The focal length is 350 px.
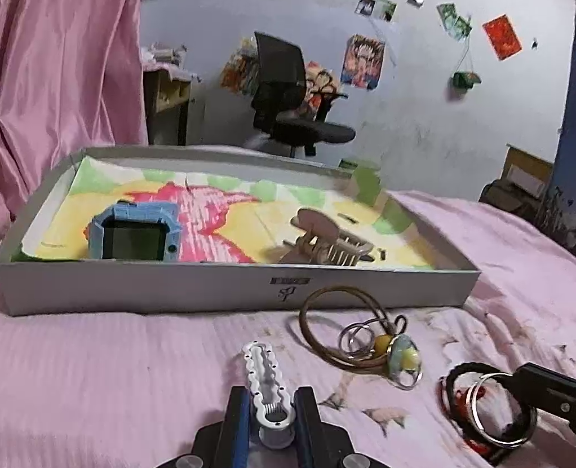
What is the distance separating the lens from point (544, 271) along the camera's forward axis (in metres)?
0.43

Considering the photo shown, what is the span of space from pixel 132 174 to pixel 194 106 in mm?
1857

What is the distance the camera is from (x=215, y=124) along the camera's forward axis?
207.0 cm

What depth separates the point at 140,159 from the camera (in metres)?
0.36

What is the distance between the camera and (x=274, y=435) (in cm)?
9.6

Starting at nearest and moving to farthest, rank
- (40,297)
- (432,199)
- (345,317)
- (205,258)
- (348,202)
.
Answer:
1. (40,297)
2. (345,317)
3. (205,258)
4. (348,202)
5. (432,199)

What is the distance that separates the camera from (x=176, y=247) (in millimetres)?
190

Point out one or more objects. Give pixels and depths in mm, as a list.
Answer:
- office chair (288,92): 1671 mm

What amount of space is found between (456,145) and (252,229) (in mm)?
2512

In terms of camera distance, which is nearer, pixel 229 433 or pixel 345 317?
pixel 229 433

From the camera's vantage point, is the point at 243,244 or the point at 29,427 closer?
the point at 29,427

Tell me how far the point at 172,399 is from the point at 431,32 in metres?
2.62

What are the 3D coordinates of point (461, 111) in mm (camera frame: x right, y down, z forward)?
(1260, -965, 2233)

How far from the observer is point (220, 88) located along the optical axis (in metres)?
1.99

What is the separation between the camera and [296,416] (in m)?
0.10

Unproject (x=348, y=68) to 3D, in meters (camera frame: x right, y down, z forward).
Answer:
(0.391, -1.089, 2.048)

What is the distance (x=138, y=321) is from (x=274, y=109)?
1.72m

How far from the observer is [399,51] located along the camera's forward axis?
2.03 meters
